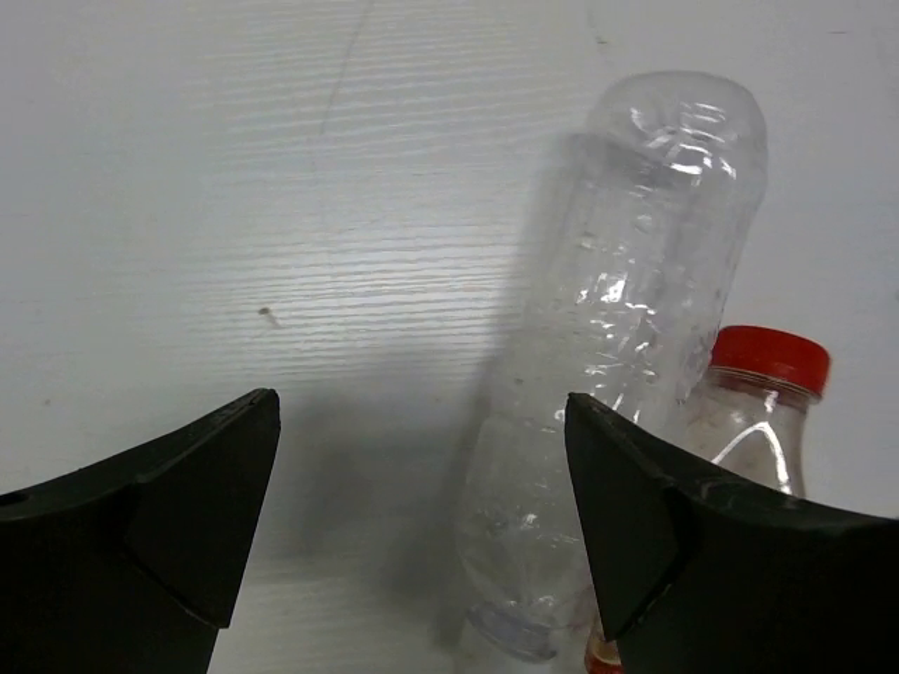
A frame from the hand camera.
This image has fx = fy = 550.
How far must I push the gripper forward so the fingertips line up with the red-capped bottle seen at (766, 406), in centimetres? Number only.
2.2
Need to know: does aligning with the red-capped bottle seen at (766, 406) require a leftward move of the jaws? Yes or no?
No.
